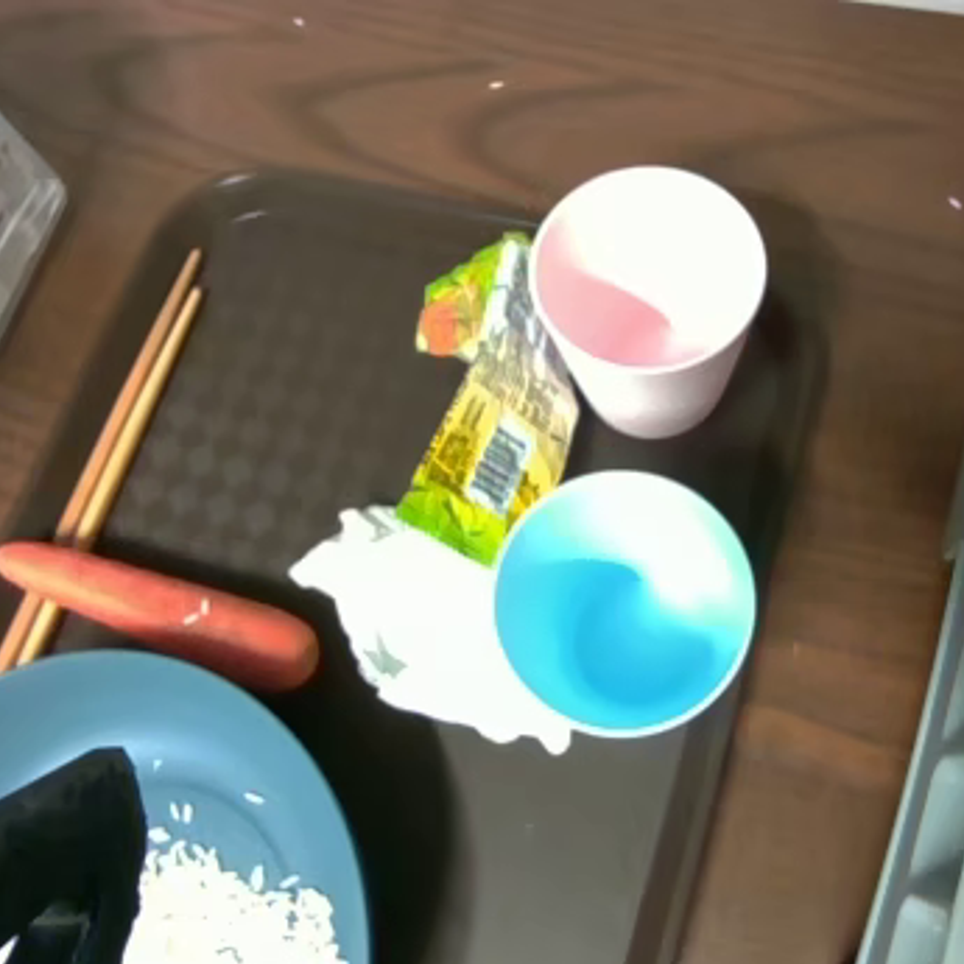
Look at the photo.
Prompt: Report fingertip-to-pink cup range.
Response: Approximately 262 mm.

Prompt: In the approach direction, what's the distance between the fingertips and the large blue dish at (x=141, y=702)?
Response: 185 mm from the fingertips.

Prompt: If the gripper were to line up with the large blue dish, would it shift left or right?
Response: Left, no doubt.

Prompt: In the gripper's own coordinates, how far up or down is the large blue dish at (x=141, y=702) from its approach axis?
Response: The up/down offset of the large blue dish at (x=141, y=702) from the tool axis, in the tool frame, is 126 mm down.

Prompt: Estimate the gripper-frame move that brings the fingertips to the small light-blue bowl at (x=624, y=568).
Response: It's 5 mm right, 85 mm down and 210 mm forward.

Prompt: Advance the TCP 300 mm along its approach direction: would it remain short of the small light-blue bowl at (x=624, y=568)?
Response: no

